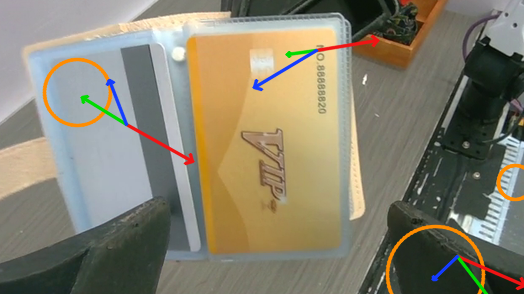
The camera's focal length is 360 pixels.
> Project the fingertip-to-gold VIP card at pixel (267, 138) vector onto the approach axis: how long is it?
Around 1.2 cm.
